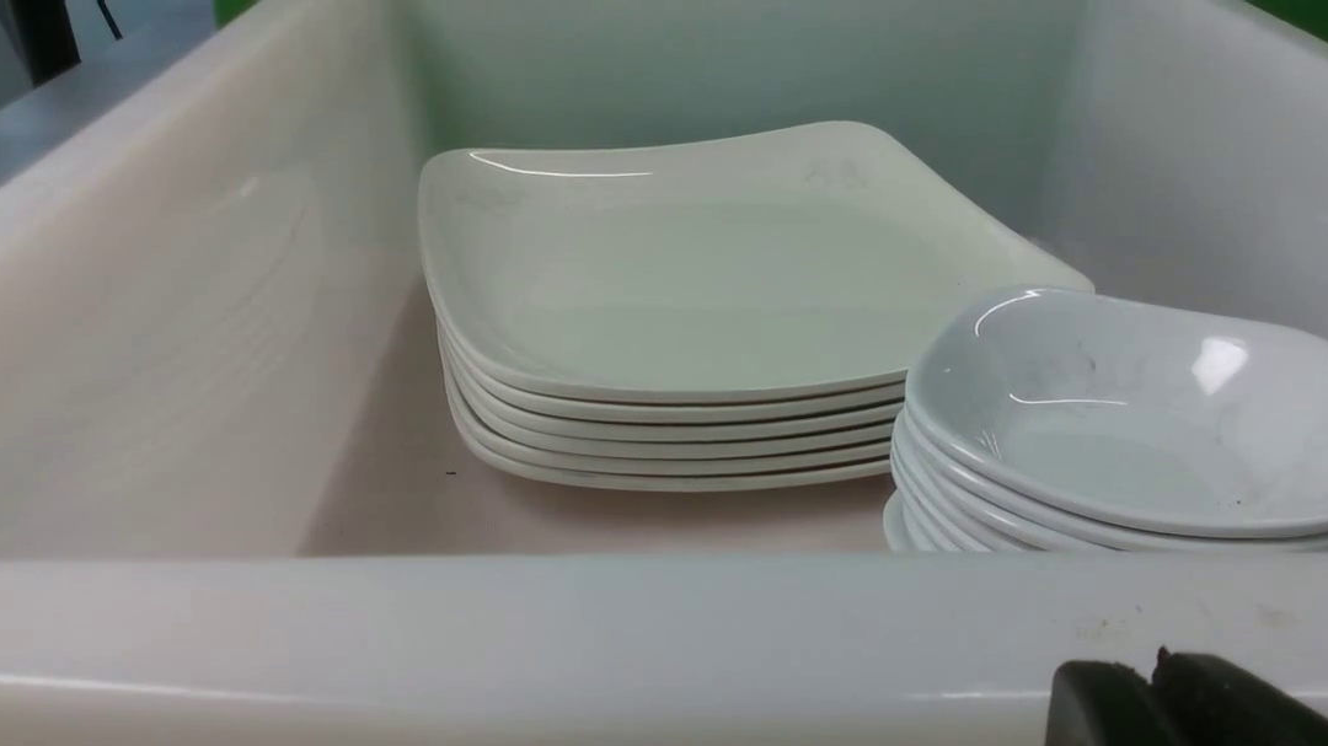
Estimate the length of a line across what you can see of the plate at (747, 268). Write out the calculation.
True size ≈ 23.5 cm
Edge pixels: (430, 289), (1031, 244)
Size in pixels = sqrt((1031 - 430)^2 + (289 - 244)^2) = 603 px
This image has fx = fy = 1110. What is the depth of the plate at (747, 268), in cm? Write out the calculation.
Distance from the camera = focal length * true size / size in pixels = 1110 * 23.5 / 603 = 43.3 cm
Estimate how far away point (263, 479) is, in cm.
35.2
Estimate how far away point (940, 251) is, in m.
0.471
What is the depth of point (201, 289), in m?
0.307
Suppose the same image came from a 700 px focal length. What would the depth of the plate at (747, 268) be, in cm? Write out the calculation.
Distance from the camera = focal length * true size / size in pixels = 700 * 23.5 / 603 = 27.3 cm
